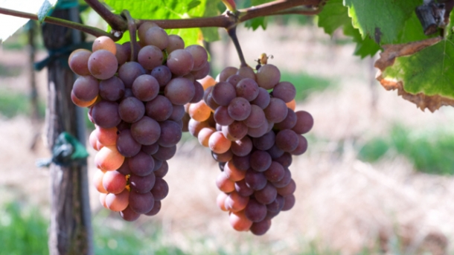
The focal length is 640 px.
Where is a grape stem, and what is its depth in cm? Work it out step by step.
Position in the image: (131, 33)
Endpoints: (126, 10), (135, 59)
Size in pixels = √((135 − 126)² + (59 − 10)²) = 50 px
Actual size ≈ 3.1 cm
Distance from the camera = focal length × actual size / size in pixels = 640 × 3.1 / 50 = 39.7 cm
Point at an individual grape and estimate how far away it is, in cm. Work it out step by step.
Position in the image: (109, 158)
Endpoints: (94, 159), (123, 157)
Size in pixels = √((123 − 94)² + (159 − 157)²) = 29 px
Actual size ≈ 1.8 cm
Distance from the camera = focal length × actual size / size in pixels = 640 × 1.8 / 29 = 39.7 cm
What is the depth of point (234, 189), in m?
0.476
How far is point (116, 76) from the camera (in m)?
0.380
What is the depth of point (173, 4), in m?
0.484
